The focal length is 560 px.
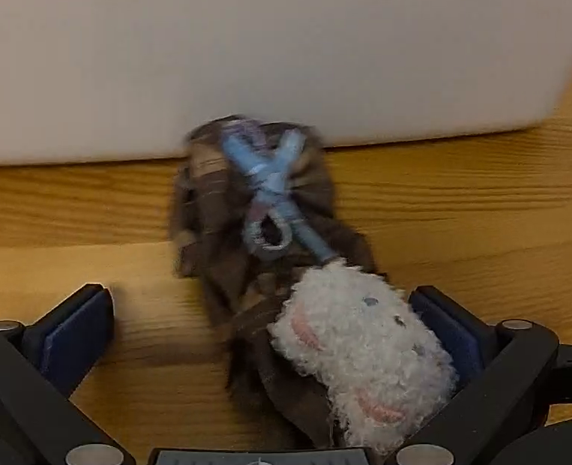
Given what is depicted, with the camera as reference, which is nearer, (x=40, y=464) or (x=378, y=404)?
(x=40, y=464)

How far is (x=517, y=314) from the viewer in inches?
6.56

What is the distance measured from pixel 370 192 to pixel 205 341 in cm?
7.8

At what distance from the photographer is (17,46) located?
138 millimetres

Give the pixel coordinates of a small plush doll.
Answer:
(322,331)

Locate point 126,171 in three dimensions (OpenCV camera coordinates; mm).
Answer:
(-58, -22, 199)

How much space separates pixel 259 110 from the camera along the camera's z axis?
0.555 ft

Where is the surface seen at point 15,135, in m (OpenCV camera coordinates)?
(-0.090, -0.031, 0.170)

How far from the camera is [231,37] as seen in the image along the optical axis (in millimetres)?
144

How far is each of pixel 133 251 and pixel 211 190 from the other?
0.053m

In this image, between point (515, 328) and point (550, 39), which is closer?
point (515, 328)

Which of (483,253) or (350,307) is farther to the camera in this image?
(483,253)

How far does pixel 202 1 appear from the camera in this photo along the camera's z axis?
5.24 inches

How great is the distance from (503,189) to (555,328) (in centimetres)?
5.9

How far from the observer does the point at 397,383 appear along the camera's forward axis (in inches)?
4.18

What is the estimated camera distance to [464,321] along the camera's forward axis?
11.6cm

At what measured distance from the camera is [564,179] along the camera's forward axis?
0.663 feet

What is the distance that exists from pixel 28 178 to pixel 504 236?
17.3cm
